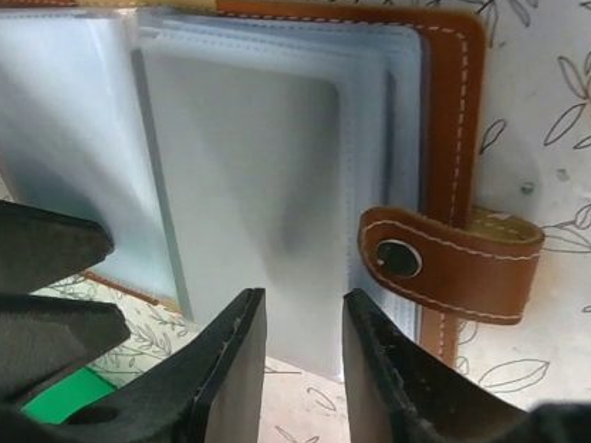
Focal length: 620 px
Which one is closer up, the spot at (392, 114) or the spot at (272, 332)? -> The spot at (392, 114) is nearer the lens.
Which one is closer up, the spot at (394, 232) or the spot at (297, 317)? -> The spot at (394, 232) is nearer the lens.
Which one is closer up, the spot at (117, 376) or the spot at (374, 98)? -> The spot at (374, 98) is nearer the lens.
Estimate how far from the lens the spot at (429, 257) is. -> The spot at (429, 257) sits about 11.9 cm away.
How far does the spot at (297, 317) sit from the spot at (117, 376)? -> It comes to 12.9 cm.
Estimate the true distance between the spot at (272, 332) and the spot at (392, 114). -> Roughly 7.8 cm in a straight line.
